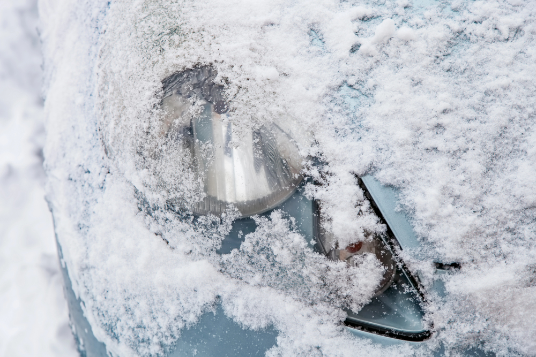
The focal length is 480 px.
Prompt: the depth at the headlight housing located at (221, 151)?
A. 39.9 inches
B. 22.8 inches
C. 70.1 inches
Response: B

